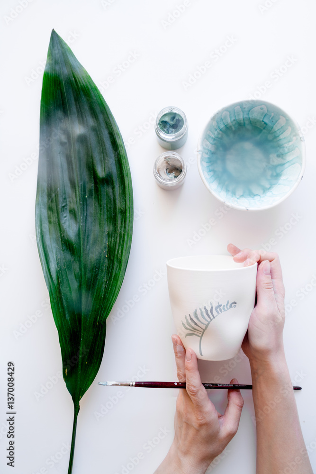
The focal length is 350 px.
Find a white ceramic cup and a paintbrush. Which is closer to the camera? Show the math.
White ceramic cup: pixel (211, 303), depth ≈ 29.5 cm
Paintbrush: pixel (180, 386), depth ≈ 34.5 cm
Depths: 29.5 < 34.5
Closer to the camera: white ceramic cup
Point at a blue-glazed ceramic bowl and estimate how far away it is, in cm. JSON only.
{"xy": [251, 155], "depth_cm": 38.5}
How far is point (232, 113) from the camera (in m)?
0.370
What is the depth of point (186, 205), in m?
0.399
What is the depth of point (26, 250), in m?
0.410
